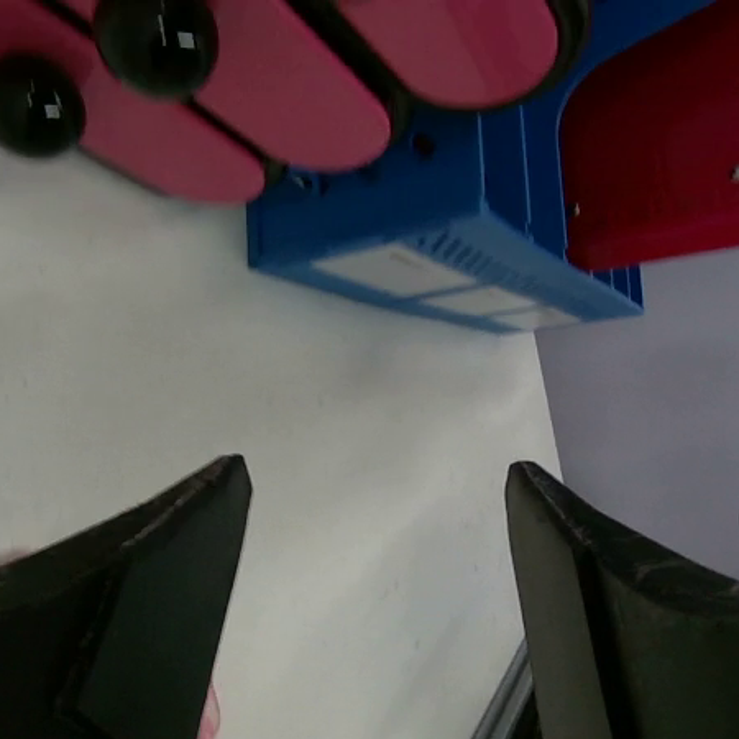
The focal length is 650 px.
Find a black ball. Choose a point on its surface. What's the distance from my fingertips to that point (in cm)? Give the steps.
Where the fingertips would meet: pixel (374, 473), depth ~ 14.9 cm
Black ball: pixel (28, 107), depth ~ 19.0 cm
Forward = object depth - fingertip depth = 19.0 - 14.9 = 4.1 cm
Right of the fingertips ~ -10.5 cm
Down from the fingertips ~ -10.4 cm
Total distance = sqrt(forward**2 + right**2 + down**2) = sqrt(4.1**2 + (-10.5)**2 + (-10.4)**2) = 15.3 cm
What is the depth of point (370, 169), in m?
0.28
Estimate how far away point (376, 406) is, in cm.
40.7
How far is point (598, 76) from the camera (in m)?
0.37
